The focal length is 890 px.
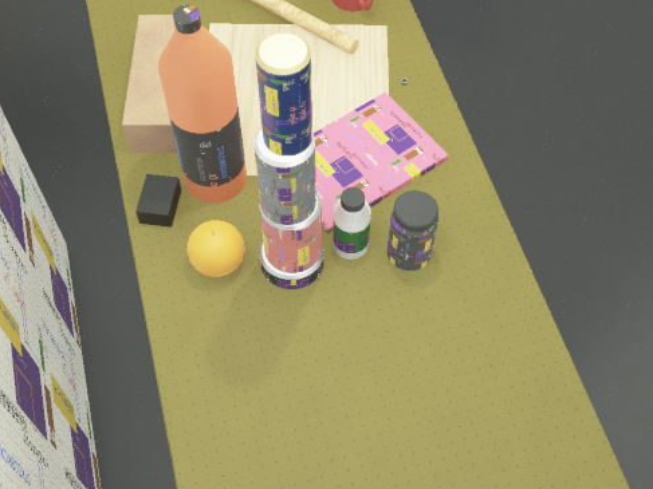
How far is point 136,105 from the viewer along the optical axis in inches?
48.72

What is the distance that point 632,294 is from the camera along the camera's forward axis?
2168 millimetres

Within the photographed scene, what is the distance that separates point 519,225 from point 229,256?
1.305m

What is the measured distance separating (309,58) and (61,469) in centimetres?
102.9

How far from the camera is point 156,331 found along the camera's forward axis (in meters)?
1.126

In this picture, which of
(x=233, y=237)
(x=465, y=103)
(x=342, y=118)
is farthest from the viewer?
(x=465, y=103)

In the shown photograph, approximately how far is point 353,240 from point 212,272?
0.607ft

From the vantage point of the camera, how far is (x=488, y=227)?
120.9 cm

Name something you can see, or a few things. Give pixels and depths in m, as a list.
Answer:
- bottle (351,224): 1.112 m
- jar (412,229): 1.084 m
- can (284,93): 0.847 m

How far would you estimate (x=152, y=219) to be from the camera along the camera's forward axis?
47.03 inches

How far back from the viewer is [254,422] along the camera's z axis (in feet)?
3.490

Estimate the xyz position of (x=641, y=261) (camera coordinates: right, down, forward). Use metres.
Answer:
(0.789, 0.044, 2.215)

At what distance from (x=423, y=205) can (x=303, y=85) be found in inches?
11.85

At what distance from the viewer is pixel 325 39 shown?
4.502 feet

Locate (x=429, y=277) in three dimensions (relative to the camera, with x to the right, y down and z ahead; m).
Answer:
(0.136, 0.044, 1.167)

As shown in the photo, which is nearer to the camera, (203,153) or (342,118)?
(203,153)

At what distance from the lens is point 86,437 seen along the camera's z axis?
6.186 ft
